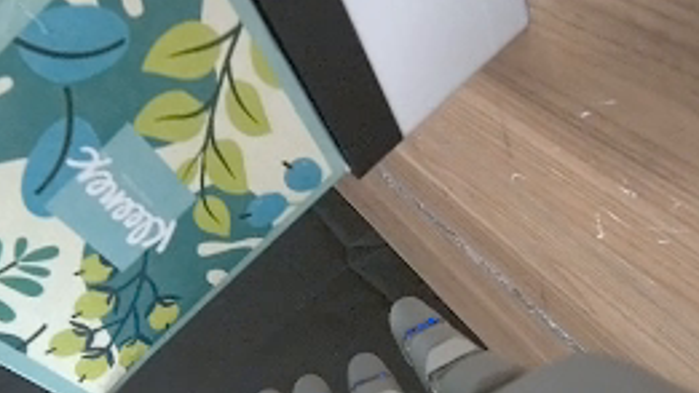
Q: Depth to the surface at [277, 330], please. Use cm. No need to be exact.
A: 88 cm
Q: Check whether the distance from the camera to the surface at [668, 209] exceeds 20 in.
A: nope
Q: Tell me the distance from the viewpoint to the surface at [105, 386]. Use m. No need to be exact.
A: 0.20 m
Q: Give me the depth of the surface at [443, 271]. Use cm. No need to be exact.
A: 66 cm
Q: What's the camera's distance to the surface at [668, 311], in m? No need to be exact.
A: 0.28 m
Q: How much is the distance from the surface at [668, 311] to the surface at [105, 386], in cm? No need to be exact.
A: 25 cm
